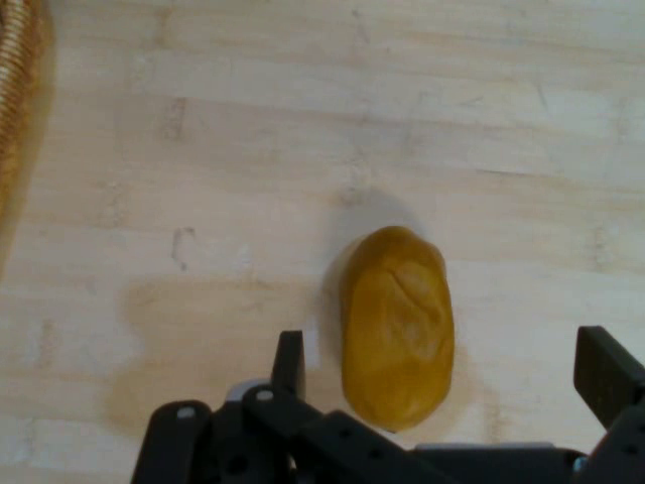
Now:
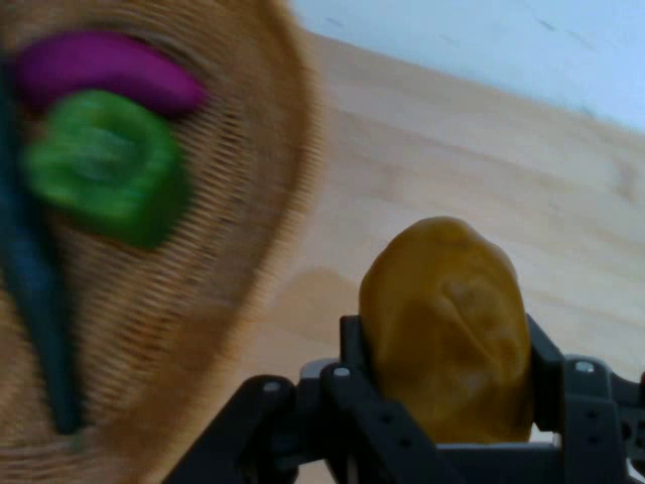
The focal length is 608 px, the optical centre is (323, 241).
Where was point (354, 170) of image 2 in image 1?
[124, 26]
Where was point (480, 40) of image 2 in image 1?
out of view
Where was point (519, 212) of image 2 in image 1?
[325, 34]
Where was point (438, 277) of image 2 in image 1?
moved
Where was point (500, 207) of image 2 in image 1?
[302, 33]
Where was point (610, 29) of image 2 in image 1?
out of view
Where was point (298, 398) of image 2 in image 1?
on the gripper
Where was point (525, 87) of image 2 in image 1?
out of view
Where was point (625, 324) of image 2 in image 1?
[461, 134]
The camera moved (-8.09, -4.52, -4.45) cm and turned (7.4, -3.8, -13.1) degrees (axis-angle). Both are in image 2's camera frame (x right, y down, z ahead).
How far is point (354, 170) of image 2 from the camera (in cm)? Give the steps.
Match in image 1: (124, 26)
Lens distortion: small
Without the rotation = (124, 26) rotated by (-7.4, 3.8, 13.1) degrees = (216, 81)
Shift in x = 216 - 354 = -138 px
Pixels from centre = 216 - 323 = -107 px
Depth = (focal length * move right - pixels from centre * move ahead) / shift = (608 * (-8.09) - (-107) * (-4.45)) / (-138) = (-4918.72 - 476.15) / (-138) = -5394.87 / (-138) = 39.1 cm
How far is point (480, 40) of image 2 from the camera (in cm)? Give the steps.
Match in image 1: out of view, so can't triangulate
Depth by eye ≈ 42.1 cm
